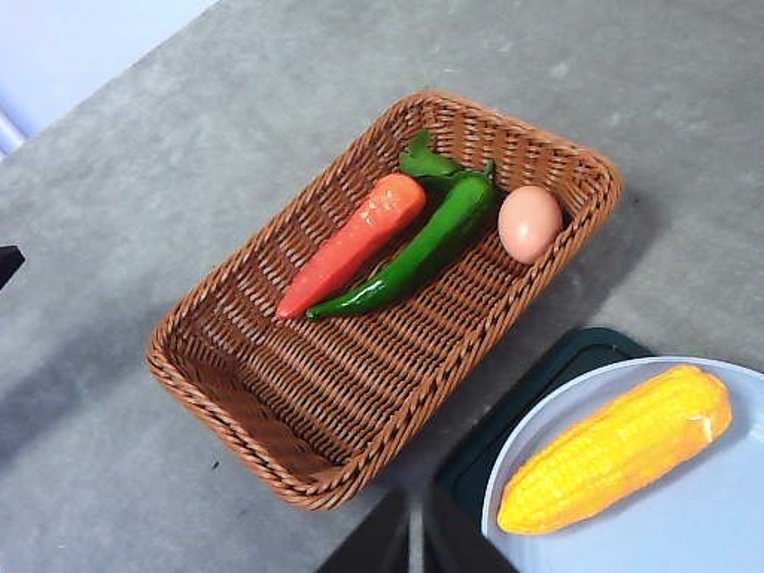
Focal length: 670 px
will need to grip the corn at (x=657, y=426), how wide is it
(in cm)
4.4 centimetres
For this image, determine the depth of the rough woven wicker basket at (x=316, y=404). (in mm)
444 millimetres
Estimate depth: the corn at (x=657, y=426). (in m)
0.339 metres
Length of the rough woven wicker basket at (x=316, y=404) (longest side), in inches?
11.2 inches
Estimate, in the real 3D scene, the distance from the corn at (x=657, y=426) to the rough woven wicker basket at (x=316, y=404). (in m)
0.214 metres
